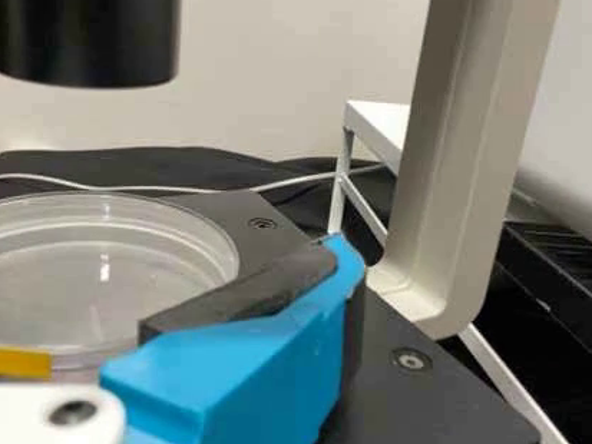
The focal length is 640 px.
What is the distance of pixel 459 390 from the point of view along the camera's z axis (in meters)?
0.195

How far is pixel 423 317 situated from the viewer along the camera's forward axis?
24.8 centimetres

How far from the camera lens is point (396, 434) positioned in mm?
174

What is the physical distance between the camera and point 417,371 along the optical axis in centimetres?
20.0

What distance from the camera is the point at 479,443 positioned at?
176mm

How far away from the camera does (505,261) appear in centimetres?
36.7

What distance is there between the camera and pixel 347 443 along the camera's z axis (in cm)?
16.9
